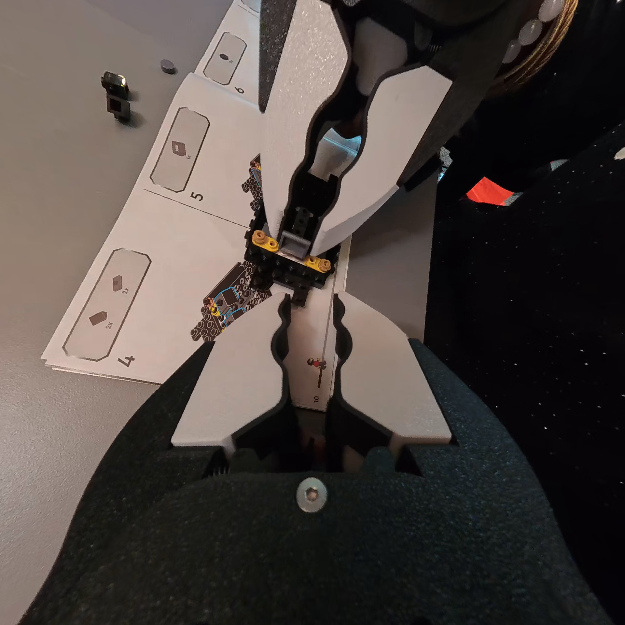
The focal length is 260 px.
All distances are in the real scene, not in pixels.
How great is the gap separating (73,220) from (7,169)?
3.6cm

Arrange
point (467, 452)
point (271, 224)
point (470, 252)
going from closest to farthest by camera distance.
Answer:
1. point (467, 452)
2. point (271, 224)
3. point (470, 252)

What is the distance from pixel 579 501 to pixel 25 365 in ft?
0.821

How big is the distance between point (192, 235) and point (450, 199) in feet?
1.440

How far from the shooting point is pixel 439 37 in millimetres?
102

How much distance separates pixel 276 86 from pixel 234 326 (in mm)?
101

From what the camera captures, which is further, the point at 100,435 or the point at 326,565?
the point at 100,435

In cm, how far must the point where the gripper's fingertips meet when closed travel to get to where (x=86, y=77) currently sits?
17.8

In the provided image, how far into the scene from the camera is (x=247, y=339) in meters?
0.095

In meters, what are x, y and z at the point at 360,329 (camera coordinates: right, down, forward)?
(0.018, 0.007, 0.099)

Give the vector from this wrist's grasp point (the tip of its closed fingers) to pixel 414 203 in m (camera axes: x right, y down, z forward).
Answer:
(0.083, -0.081, 0.069)

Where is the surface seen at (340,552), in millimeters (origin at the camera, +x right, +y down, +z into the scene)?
(5, 39, 43)

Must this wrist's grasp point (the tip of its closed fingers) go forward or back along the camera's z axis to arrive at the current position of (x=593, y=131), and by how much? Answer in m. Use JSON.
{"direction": "forward", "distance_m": 0.075}

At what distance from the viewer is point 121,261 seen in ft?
0.418

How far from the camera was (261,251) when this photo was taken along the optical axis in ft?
0.471

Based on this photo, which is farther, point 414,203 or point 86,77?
point 414,203

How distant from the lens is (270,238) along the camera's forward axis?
0.145m

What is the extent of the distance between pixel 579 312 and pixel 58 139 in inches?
11.17

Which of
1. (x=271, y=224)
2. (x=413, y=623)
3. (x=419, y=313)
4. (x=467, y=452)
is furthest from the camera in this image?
(x=419, y=313)

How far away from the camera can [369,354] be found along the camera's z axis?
0.087 metres

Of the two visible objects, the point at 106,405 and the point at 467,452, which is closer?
the point at 467,452

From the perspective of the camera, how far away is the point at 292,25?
10.1cm

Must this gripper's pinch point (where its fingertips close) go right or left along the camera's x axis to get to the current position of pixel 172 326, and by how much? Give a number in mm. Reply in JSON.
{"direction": "left", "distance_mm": 67}

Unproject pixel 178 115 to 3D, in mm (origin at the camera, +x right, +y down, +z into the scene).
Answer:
(-81, -120, 159)

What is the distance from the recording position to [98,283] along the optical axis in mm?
121

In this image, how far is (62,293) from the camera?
116 millimetres

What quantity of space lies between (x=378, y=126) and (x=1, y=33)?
208 millimetres
